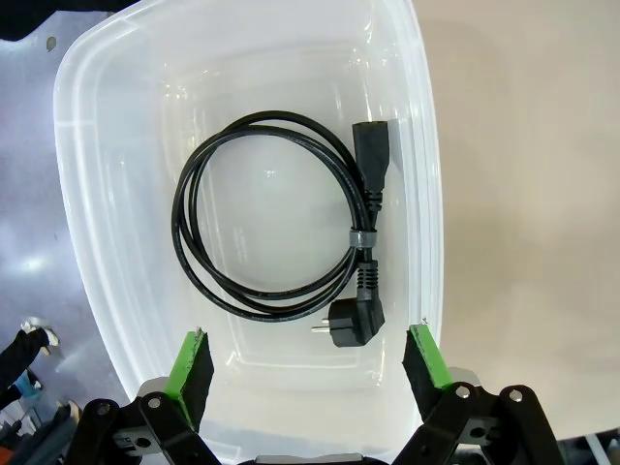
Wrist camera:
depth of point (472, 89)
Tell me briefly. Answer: Roughly 8.9 inches.
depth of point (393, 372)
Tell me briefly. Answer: Roughly 11.8 inches.
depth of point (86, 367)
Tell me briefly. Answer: Roughly 63.2 inches.
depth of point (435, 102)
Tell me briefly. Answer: Roughly 9.2 inches.
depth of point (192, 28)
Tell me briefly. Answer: Roughly 6.9 inches.
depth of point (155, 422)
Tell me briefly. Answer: Roughly 3.2 inches.
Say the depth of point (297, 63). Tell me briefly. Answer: Roughly 9.4 inches.
